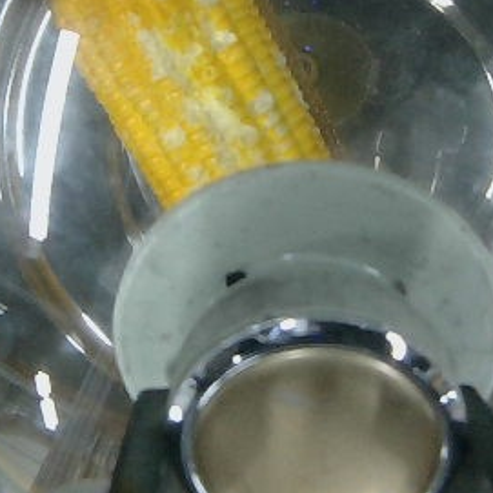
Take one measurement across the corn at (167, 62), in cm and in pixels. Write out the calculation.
True size ~ 4.8 cm
Opposite edges: (99, 97), (263, 15)
Size in pixels = sqrt((263 - 99)**2 + (97 - 15)**2) = 183 px
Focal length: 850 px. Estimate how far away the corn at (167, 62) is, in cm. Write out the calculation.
Depth = focal length * true size / size in pixels = 850 * 4.8 / 183 = 22.3 cm
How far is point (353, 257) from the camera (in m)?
0.148
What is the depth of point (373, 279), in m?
0.145
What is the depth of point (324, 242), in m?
0.147
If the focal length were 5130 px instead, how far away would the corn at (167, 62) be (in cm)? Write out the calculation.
Depth = focal length * true size / size in pixels = 5130 * 4.8 / 183 = 134.6 cm
